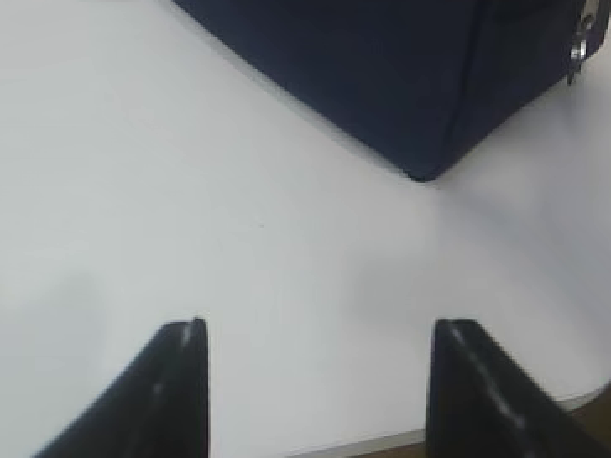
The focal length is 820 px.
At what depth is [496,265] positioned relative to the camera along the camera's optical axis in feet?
1.200

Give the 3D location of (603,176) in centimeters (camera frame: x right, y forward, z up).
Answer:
(14.3, 39.7, 2.5)

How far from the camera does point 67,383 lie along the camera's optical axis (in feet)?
1.063

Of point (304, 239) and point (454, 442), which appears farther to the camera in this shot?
point (304, 239)

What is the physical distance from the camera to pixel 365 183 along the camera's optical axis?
385mm

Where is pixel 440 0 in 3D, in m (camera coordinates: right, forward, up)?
(0.051, 0.307, 0.086)

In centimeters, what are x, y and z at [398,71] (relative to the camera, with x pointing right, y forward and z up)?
(3.9, 34.3, 6.6)

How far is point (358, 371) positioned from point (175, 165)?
0.422 feet

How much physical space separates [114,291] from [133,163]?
67 millimetres

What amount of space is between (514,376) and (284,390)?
0.227 meters

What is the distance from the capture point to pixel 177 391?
0.368 feet

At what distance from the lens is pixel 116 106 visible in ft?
1.316

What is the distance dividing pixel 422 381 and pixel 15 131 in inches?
8.60

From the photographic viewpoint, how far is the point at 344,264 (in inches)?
14.20

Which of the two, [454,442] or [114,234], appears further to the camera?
[114,234]

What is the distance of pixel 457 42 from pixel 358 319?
0.393 feet

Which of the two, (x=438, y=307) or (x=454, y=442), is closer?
(x=454, y=442)

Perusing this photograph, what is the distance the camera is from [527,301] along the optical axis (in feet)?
1.171

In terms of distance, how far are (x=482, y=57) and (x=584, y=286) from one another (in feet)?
0.366

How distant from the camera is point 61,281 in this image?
34.8cm

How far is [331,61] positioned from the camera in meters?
0.363
